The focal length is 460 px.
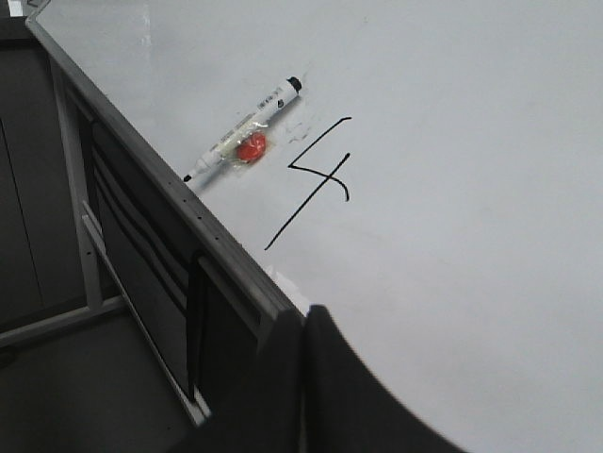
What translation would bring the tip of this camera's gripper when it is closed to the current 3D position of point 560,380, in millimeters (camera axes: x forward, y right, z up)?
(118, 128, -51)

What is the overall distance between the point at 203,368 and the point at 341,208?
38.0cm

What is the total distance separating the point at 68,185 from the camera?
1098mm

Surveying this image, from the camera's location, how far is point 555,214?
10.65 inches

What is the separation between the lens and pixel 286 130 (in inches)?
15.76

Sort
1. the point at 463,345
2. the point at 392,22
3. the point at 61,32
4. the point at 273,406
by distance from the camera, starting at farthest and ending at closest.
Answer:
the point at 61,32, the point at 392,22, the point at 463,345, the point at 273,406

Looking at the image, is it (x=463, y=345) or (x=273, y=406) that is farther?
(x=463, y=345)

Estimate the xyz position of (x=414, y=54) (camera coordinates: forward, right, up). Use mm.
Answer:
(375, 88, 131)

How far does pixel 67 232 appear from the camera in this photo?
1169 mm

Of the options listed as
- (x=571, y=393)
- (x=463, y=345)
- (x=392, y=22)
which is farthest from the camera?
(x=392, y=22)

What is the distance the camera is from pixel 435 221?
0.989 feet

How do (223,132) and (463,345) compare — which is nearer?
(463,345)

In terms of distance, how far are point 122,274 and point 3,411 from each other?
0.630 m

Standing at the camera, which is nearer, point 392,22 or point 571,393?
point 571,393

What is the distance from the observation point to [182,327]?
1.978 ft

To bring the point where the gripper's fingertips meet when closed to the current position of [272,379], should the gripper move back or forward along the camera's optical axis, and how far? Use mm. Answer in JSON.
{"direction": "back", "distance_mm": 38}

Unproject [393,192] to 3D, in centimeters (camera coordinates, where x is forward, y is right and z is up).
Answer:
(32.5, 6.2, 1.7)

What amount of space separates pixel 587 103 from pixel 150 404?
3.900 ft

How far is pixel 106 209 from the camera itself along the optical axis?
2.509 ft

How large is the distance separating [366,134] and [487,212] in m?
0.115

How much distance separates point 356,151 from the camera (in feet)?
1.168

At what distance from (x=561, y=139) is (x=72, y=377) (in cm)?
130.1

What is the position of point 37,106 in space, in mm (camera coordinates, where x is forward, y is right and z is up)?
(957, -551, 227)

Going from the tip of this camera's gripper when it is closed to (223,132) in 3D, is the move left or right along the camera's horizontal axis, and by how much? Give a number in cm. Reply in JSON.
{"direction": "left", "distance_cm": 7.8}

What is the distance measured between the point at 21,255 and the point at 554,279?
3.991ft

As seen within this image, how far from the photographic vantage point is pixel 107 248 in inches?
35.49

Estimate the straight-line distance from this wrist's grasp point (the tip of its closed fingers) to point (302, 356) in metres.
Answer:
0.028
